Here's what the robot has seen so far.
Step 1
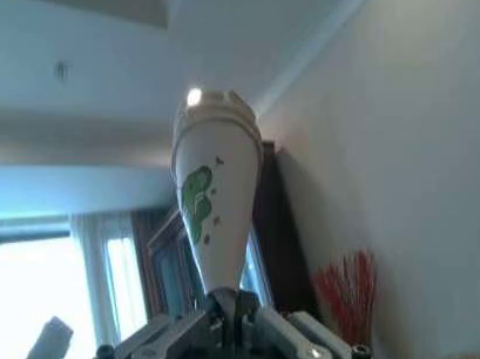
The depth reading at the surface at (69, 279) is 3.61 meters.
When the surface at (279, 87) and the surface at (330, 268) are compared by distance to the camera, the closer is the surface at (330, 268).
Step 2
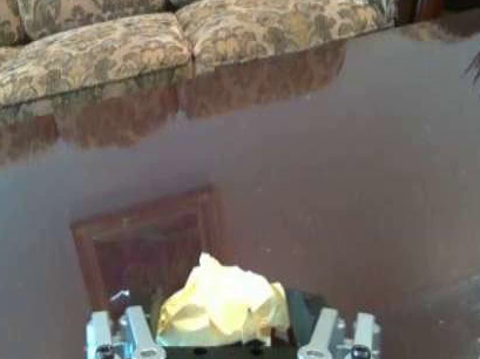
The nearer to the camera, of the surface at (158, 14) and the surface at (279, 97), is the surface at (279, 97).
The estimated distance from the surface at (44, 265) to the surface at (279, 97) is 0.32 meters.
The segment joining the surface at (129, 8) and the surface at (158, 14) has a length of 0.12 meters.
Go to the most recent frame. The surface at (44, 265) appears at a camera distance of 0.28 meters.
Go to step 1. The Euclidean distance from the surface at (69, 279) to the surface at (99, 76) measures 1.90 meters.
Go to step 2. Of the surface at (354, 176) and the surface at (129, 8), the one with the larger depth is the surface at (129, 8).
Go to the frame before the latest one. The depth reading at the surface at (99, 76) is 2.39 meters.
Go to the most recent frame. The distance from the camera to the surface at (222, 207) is 0.33 meters.
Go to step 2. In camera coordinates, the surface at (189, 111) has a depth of 0.50 meters.
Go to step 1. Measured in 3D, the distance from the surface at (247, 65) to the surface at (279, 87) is 0.30 meters.
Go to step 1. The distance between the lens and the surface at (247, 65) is 2.85 meters.
